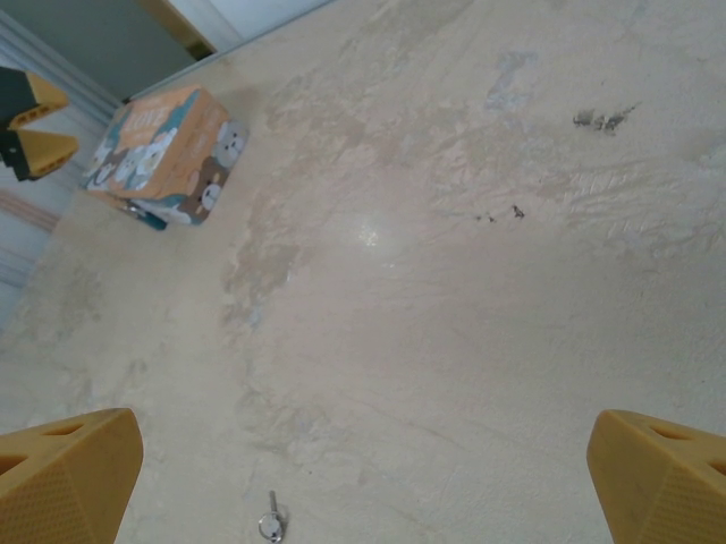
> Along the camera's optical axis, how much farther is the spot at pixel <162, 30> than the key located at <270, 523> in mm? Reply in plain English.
Something like 479 mm.
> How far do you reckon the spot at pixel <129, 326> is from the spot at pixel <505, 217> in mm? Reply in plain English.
Close to 391 mm.
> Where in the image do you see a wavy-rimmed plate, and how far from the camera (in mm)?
This photo doesn't show any wavy-rimmed plate.
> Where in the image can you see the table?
<477, 295>
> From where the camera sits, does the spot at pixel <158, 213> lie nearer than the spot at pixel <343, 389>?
no
